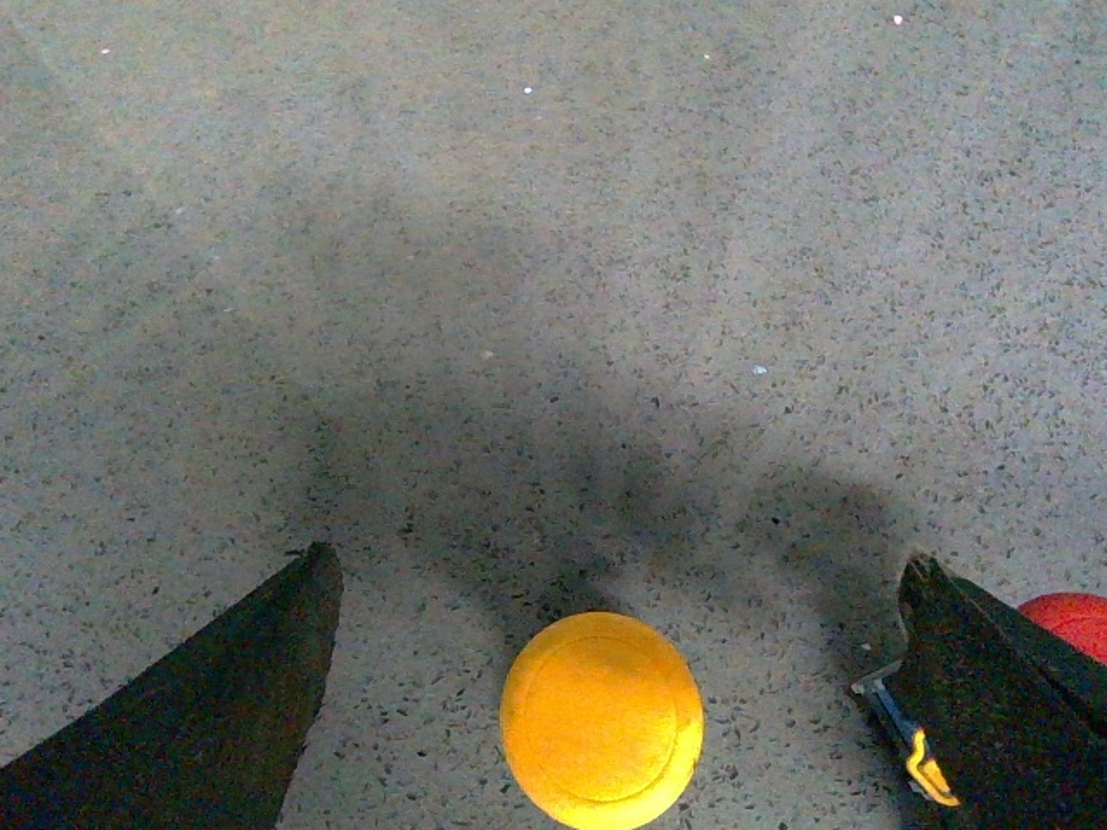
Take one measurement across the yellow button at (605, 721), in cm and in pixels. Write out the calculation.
Real span: about 3.8 cm
Endpoints: (500, 721), (704, 721)
Span in the image = 704 - 500 = 204 px
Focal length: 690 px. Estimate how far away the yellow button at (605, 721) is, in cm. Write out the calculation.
Depth = focal length * real span / span in the image = 690 * 3.8 / 204 = 12.9 cm
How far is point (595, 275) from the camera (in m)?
0.267
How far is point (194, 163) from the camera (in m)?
0.314
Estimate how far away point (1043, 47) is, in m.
0.316
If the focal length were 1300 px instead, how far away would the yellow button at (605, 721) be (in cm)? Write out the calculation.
Depth = focal length * real span / span in the image = 1300 * 3.8 / 204 = 24.2 cm
